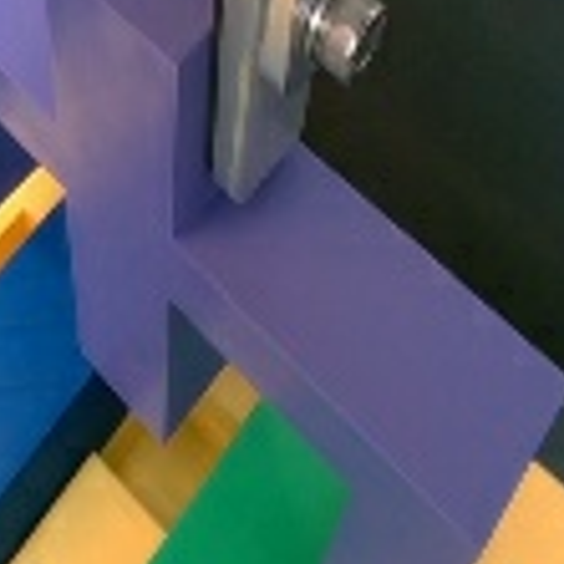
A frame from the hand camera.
Q1. How far off is the point at (358, 109) from the point at (485, 195), in metres? Reply in plain English.
A1. Measured in 3D, the distance from the point at (485, 195) to the point at (358, 109) is 0.052 meters.

Q2. How far off is the point at (373, 170) from the point at (27, 200), in metres? Reply in plain English.
A2. Measured in 3D, the distance from the point at (27, 200) to the point at (373, 170) is 0.136 meters.

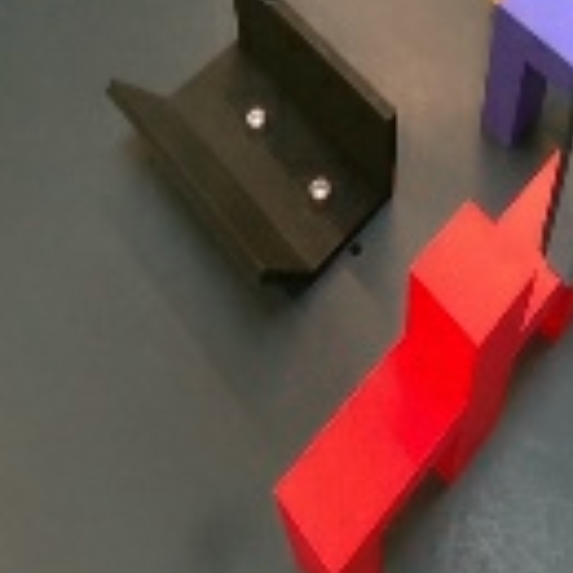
Q3. How far off is the point at (491, 138) from the point at (63, 209), in metres? Reply in plain English.
A3. Measured in 3D, the distance from the point at (63, 209) to the point at (491, 138) is 0.227 meters.

Q4. How far off is the point at (262, 209) from the point at (213, 460), in metres? Reply in plain English.
A4. Measured in 3D, the distance from the point at (213, 460) to the point at (262, 209) is 0.097 meters.

